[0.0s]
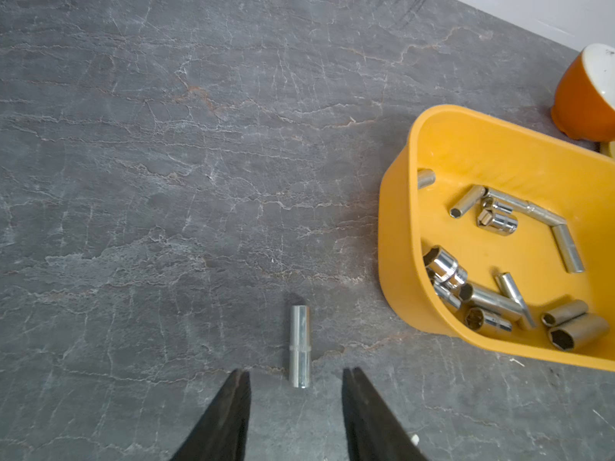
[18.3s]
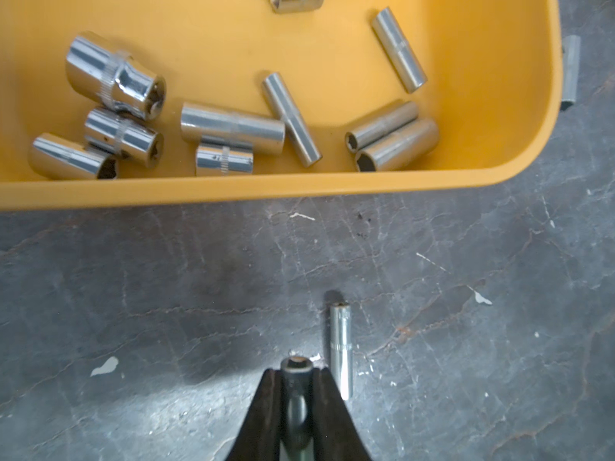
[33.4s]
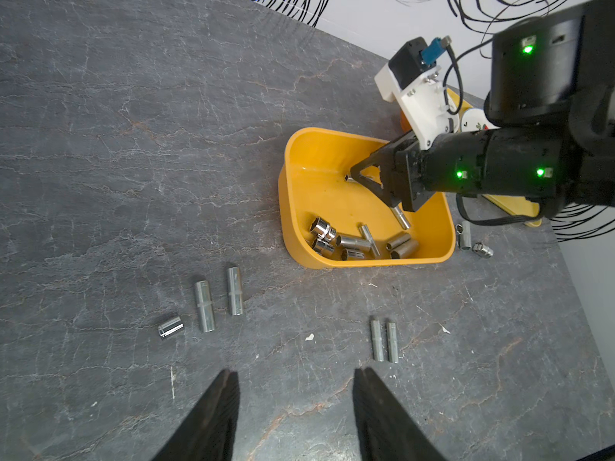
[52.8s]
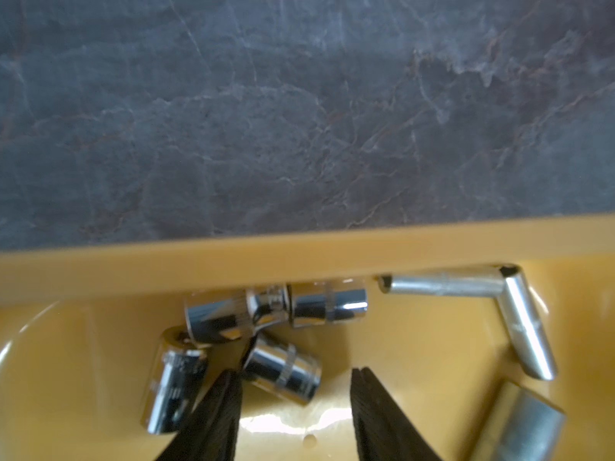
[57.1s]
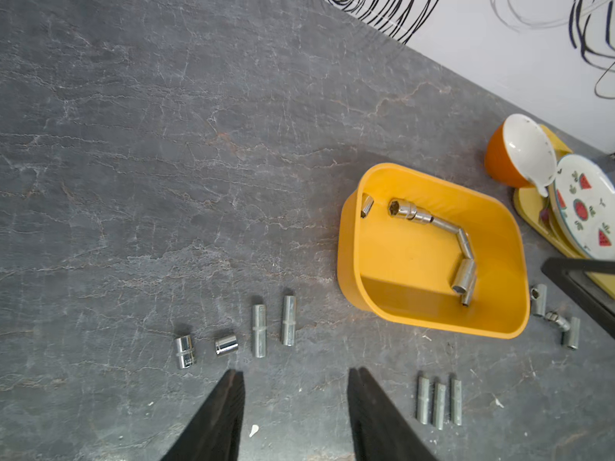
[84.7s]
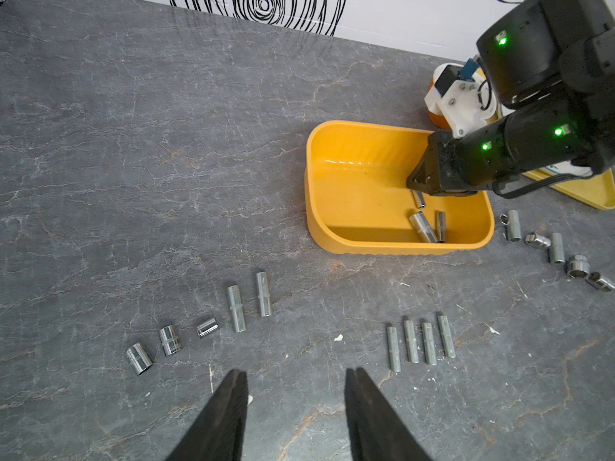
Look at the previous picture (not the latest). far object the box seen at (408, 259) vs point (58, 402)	box seen at (408, 259)
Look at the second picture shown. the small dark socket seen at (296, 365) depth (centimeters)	9.0
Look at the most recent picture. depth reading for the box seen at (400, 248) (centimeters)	30.7
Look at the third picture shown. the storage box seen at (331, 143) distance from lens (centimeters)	34.7
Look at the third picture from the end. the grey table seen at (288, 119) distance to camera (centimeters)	9.8
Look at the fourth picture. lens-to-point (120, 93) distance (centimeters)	8.6
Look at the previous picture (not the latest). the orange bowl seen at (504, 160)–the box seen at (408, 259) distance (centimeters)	22.6
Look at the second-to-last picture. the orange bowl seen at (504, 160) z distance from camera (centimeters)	41.6
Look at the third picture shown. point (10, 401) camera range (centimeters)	18.7
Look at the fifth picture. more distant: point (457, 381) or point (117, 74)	point (457, 381)
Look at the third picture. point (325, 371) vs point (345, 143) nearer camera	point (325, 371)
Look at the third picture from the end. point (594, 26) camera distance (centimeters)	12.0
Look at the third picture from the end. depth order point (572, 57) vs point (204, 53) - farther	point (572, 57)
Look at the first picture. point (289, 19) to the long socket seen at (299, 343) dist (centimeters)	31.1
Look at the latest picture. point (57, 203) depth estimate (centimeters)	28.5
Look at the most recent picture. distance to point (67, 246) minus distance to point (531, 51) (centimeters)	5.9
